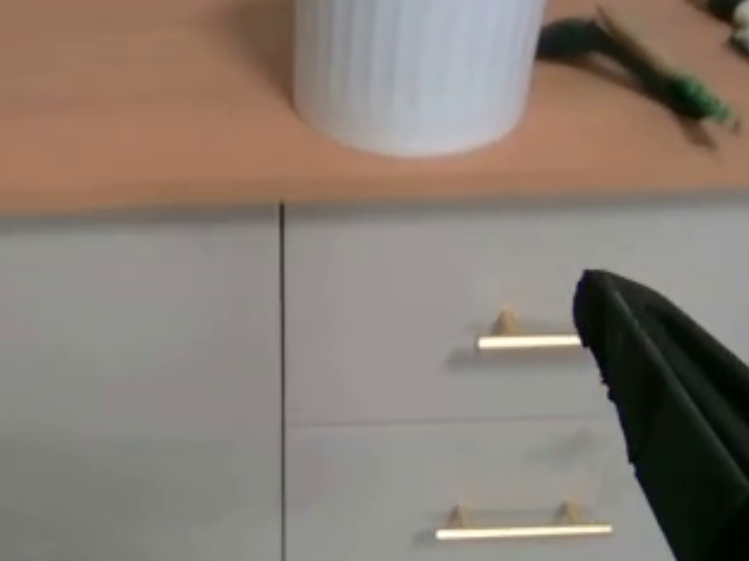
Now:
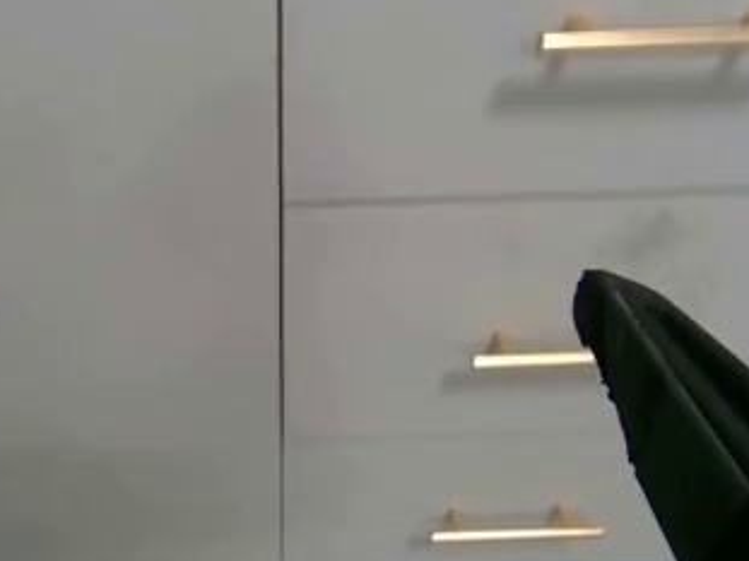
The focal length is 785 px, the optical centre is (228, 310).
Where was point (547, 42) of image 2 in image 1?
[482, 337]
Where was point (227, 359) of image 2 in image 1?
[239, 522]
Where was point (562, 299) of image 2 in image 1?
[507, 484]
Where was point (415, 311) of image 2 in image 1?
[389, 492]
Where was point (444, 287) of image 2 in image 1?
[412, 477]
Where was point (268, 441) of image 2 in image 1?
out of view
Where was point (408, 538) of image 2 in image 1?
out of view
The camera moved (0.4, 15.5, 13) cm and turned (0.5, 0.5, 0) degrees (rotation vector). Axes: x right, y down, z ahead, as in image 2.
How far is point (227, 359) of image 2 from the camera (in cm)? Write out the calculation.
In image 1: (239, 522)
Lens distortion: small
With the camera's turn undone = (239, 522) rotated by (-0.5, -0.5, 0) degrees = (232, 529)
Shift in y = 529 − 359 = 170 px
Pixels from centre = 529 − 310 = 219 px
Depth = (focal length × move down − pixels from centre × move ahead) ÷ shift = (785 × 15.5 − 219 × 13) ÷ 170 = (12167.5 − 2847) ÷ 170 = 9320.5 ÷ 170 = 54.8 cm
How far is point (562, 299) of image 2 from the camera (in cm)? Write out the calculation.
In image 1: (507, 484)
Lens distortion: small
With the camera's turn undone = (507, 484) rotated by (-0.5, -0.5, 0) degrees = (500, 491)
Shift in y = 491 − 299 = 192 px
Pixels from centre = 491 − 310 = 181 px
Depth = (focal length × move down − pixels from centre × move ahead) ÷ shift = (785 × 15.5 − 181 × 13) ÷ 192 = (12167.5 − 2353) ÷ 192 = 9814.5 ÷ 192 = 51.1 cm
